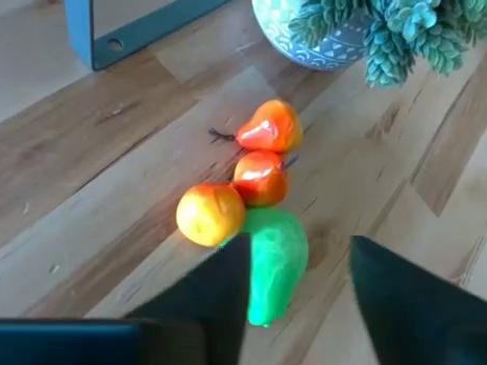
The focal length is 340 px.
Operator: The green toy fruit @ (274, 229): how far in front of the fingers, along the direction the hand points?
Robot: 0.059 metres.
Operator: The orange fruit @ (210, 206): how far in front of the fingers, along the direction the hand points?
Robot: 0.049 metres.
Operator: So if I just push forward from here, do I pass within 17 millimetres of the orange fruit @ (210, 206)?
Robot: No.
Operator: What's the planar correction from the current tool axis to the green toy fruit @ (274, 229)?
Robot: Left 0.007 metres; down 0.022 metres.
